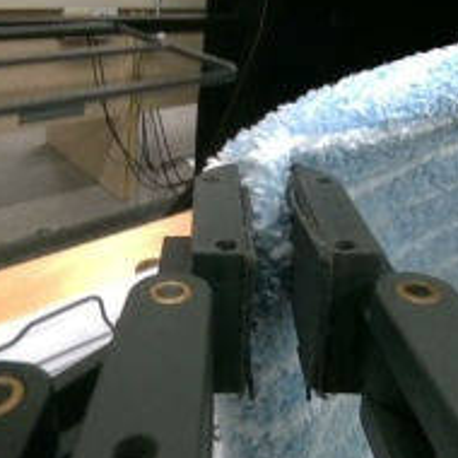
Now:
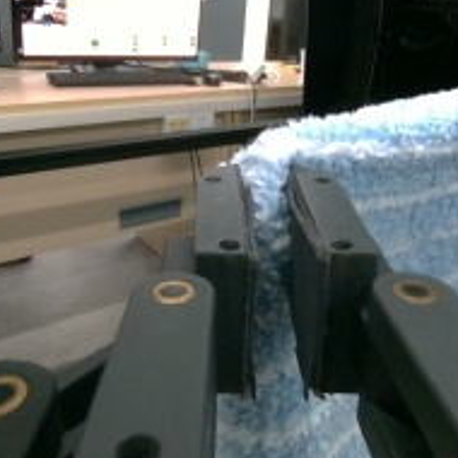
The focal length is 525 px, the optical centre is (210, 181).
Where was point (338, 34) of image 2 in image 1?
out of view
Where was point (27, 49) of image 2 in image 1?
out of view
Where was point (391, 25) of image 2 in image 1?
out of view
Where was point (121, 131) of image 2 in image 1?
[16, 20]
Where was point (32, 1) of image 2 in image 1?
out of view
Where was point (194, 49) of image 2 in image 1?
out of view
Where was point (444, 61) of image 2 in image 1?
out of view
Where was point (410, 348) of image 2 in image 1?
on the gripper
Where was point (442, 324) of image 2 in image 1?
on the gripper
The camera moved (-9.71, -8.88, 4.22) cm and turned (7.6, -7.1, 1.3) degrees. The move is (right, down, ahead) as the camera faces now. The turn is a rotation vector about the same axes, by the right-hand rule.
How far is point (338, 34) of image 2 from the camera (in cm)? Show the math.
In image 1: out of view, so can't triangulate
Depth: about 140.1 cm
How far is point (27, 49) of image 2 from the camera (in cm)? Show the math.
In image 1: out of view, so can't triangulate
Depth: about 154.7 cm
